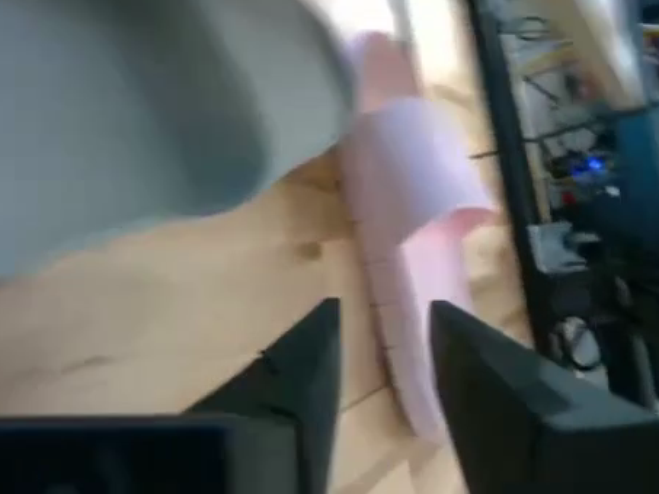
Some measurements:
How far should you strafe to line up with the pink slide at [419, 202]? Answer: Something like 2.8 cm to the right.
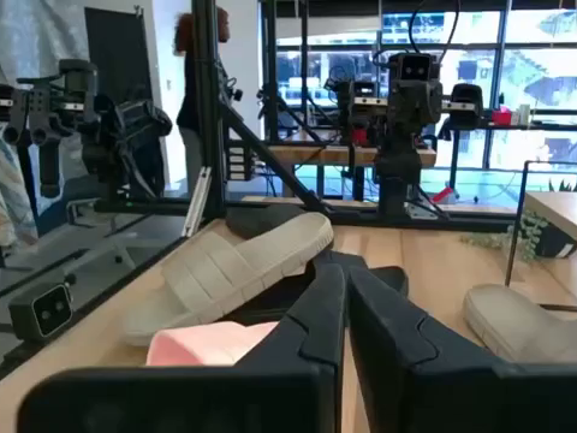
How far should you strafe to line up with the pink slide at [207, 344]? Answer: Something like 9.8 cm to the left.
